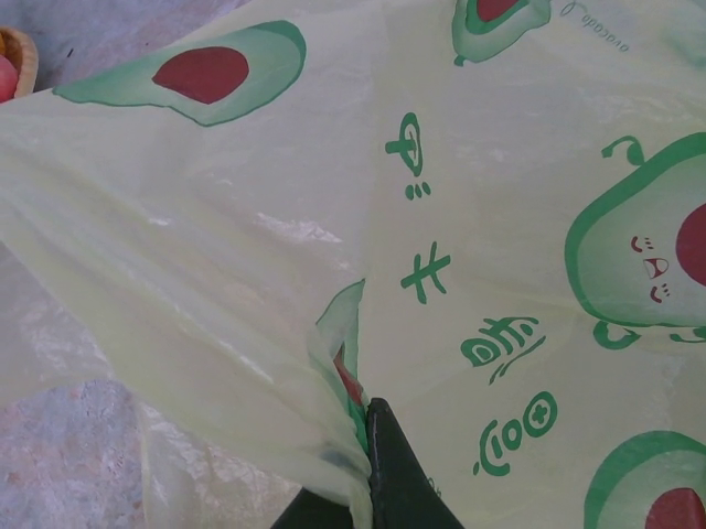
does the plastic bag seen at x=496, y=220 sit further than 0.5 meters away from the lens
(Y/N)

N.

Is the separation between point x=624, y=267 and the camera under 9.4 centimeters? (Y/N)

N.

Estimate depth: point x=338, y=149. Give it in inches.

10.6 inches.

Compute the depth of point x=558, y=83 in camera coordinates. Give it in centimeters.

25.4 centimeters.

